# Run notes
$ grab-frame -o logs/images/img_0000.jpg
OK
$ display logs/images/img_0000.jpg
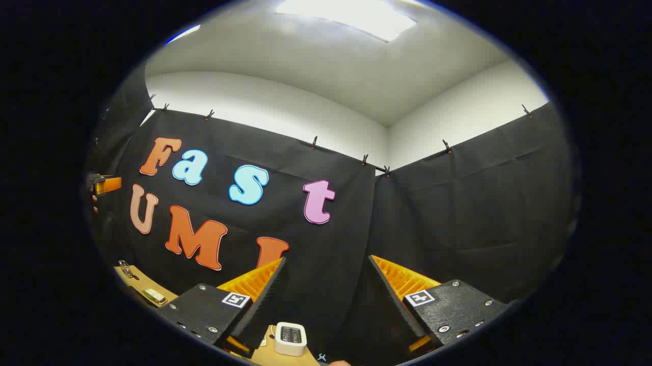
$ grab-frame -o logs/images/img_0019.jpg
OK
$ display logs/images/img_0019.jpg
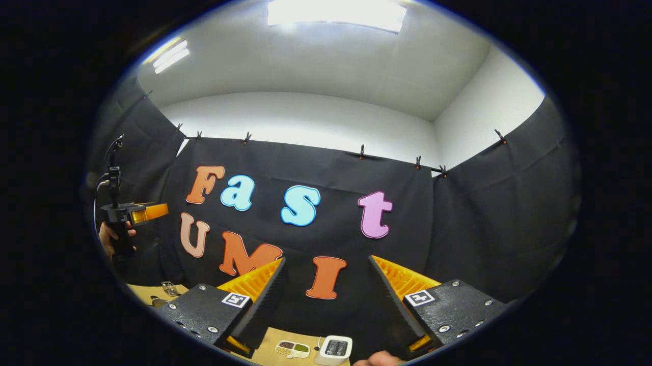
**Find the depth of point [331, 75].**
Close to 170.8 cm.

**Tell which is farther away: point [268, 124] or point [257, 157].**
Point [268, 124].

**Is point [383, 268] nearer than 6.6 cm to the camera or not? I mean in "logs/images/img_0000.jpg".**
Nope.

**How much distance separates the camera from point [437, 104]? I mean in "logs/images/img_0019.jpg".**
It's 163.5 cm away.

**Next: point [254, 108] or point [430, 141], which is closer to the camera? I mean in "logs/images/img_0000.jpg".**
Going with point [430, 141].

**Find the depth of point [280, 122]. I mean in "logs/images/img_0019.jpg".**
Point [280, 122] sits about 179.4 cm away.

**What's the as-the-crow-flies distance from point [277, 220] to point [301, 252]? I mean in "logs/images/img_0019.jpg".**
Estimated: 23.0 cm.

